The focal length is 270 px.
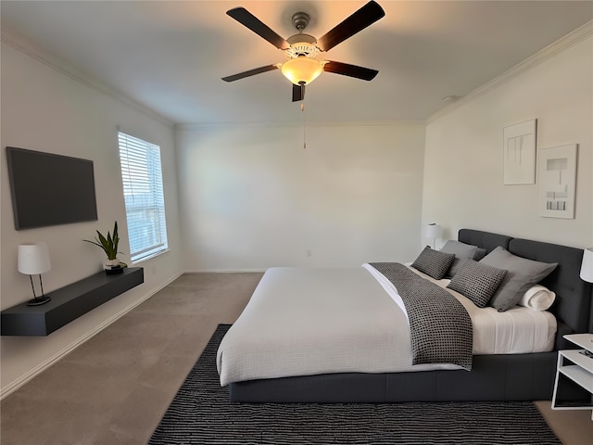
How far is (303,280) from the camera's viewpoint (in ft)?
9.13

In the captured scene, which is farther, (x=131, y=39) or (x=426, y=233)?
(x=426, y=233)

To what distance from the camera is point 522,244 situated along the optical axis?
243 centimetres

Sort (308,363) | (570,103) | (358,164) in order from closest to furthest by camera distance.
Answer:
(308,363)
(570,103)
(358,164)

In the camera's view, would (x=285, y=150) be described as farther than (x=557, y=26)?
Yes

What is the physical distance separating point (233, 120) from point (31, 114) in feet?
8.61

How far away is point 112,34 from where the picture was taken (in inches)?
79.3

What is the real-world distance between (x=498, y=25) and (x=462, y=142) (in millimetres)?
1735

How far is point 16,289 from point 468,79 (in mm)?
4476

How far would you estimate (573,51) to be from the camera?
2082 millimetres

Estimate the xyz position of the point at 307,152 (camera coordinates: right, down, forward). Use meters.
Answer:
(0.18, -1.21, 4.72)

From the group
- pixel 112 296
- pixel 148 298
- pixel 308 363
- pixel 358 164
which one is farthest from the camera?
pixel 358 164

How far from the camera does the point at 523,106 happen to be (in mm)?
2527

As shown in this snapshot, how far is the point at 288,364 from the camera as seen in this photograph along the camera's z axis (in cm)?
178

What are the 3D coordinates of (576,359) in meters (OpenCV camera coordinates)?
(1.73, 0.84, 1.68)

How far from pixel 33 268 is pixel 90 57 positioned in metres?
1.80

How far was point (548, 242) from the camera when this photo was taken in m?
2.29

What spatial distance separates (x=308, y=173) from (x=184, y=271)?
2855mm

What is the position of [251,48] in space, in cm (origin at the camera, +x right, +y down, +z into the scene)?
(-36, -141, 221)

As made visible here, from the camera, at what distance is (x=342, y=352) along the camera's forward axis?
1789mm

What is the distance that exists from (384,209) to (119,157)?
13.1ft

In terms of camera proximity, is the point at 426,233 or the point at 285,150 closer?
the point at 426,233

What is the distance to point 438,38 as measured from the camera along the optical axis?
6.86ft
